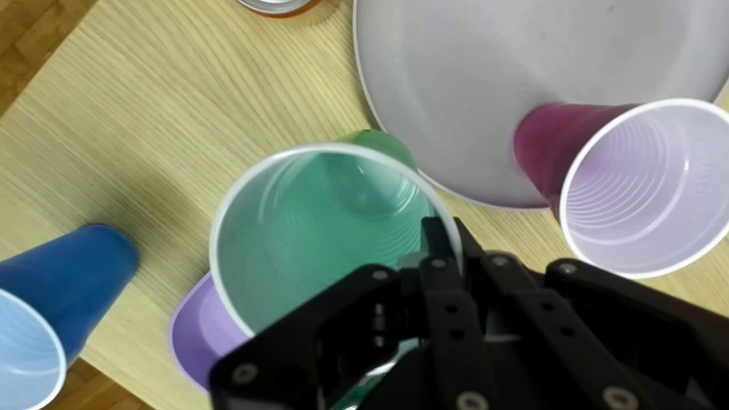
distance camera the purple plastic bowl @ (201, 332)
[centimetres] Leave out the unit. 36.6
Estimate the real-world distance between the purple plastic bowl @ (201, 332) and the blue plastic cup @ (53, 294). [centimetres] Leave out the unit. 14.3
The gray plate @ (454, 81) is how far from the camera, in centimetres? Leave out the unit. 29.6
